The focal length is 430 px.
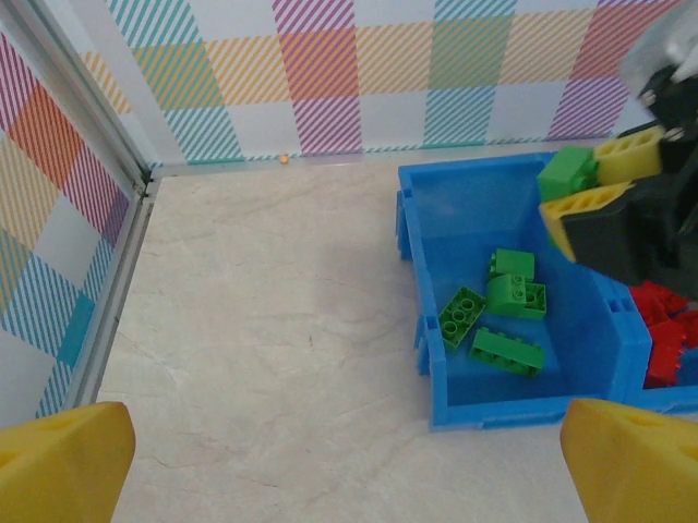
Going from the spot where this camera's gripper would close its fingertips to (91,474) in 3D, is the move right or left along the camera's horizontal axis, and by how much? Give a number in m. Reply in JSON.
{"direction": "left", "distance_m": 0.048}

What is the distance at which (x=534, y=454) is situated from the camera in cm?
37.9

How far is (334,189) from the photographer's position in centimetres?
56.9

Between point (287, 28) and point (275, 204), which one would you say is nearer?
point (287, 28)

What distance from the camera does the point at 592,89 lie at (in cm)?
54.3

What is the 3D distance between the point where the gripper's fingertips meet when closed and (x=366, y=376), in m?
0.347

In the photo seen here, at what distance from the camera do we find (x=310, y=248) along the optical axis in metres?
0.520

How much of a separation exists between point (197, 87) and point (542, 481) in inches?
22.42

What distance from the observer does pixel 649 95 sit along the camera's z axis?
173mm

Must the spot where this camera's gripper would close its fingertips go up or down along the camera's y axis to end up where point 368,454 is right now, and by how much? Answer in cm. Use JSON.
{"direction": "down", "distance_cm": 14.1}

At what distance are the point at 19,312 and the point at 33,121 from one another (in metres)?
0.209

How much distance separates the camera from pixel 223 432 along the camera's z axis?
0.412 meters

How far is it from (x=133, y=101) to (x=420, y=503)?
22.43 inches

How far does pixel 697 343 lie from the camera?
408 millimetres

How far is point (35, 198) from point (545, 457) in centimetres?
57.7

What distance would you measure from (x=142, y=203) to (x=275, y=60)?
28.9 cm

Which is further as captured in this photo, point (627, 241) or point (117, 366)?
point (117, 366)

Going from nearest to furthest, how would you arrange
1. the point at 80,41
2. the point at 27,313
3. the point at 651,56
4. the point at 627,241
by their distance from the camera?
the point at 651,56, the point at 627,241, the point at 27,313, the point at 80,41

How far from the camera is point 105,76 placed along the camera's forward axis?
0.523 metres

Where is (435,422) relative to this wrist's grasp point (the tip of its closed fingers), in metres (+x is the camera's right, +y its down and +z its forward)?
(0.074, 0.094, 0.253)

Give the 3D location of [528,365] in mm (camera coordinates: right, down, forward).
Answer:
(172, 95, 395)

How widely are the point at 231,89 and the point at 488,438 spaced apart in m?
0.493

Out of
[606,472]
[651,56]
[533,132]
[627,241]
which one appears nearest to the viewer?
[606,472]

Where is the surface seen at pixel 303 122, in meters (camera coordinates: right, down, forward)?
(-0.053, -0.191, 0.583)

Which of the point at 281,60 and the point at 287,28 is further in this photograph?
the point at 281,60

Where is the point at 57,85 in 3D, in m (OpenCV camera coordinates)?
(-0.333, -0.207, 0.494)

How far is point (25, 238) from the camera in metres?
0.446
